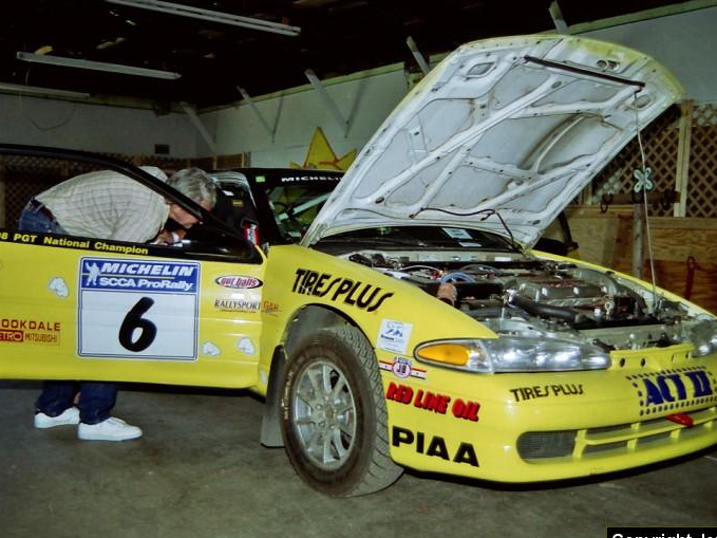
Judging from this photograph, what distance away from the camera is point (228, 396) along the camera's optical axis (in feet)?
13.1

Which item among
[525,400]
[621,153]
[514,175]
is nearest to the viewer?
[525,400]

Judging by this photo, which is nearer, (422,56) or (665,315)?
(665,315)

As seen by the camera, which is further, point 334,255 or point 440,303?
point 334,255

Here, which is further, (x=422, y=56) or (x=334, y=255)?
(x=422, y=56)

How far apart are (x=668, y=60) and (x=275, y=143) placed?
734 centimetres

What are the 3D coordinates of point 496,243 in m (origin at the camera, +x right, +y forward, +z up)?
(0.77, 3.68, 0.14)

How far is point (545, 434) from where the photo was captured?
2091mm

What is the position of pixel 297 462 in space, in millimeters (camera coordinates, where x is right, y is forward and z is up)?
(-241, 2603, -761)

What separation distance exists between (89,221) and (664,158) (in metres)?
6.81

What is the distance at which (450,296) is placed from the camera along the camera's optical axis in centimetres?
255

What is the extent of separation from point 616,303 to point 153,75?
8.78m

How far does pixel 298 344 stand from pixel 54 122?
12.8m

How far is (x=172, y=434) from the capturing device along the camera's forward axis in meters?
3.26

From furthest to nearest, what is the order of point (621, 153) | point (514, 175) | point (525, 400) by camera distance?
point (621, 153) > point (514, 175) > point (525, 400)

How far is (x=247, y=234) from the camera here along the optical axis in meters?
3.09

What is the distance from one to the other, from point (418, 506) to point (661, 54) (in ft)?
21.6

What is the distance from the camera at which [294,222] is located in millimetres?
3388

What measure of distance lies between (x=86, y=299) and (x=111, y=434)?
2.29 ft

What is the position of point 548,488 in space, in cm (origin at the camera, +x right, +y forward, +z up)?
(75, 263, -87)

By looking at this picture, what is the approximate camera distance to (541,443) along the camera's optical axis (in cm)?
210

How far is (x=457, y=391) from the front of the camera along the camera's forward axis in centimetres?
210

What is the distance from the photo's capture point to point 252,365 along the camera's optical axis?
294 cm
